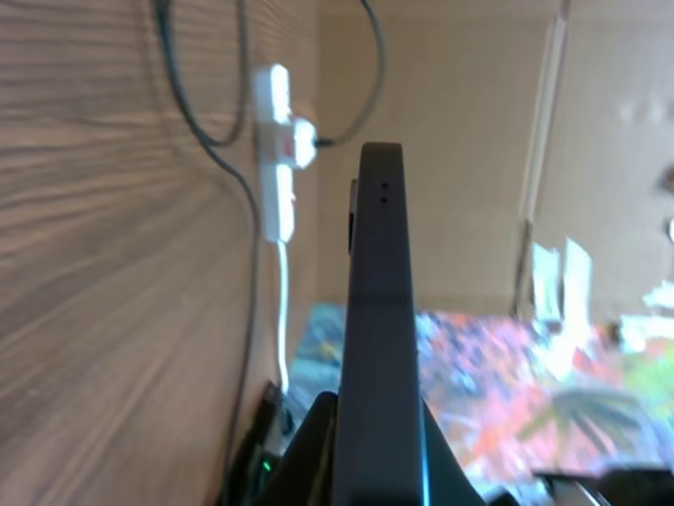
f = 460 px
> What's the range from the camera to point (457, 429) (mm)? Reply in plain English.
Point (457, 429) sits about 1172 millimetres away.
> Give the depth of point (426, 356) relative to the camera. Answer in mm. Reply in plain English.
About 1101 millimetres from the camera.
> How far does the camera sit from point (91, 406) (mm)? Reply in plain English.
Depth: 254 millimetres.
> What's the camera's distance to point (281, 35) (mm)? Reply in plain English.
Looks like 605 millimetres.
> Please report the distance between the lens and point (52, 333). Answer in mm. Reply in plain English.
221 millimetres, roughly.
> Please report the distance between the lens and point (457, 316). Answer in mm. Reply in plain English.
1056 millimetres.
> 800 millimetres — is point (221, 110) closer than that to the camera? Return a boolean.
true
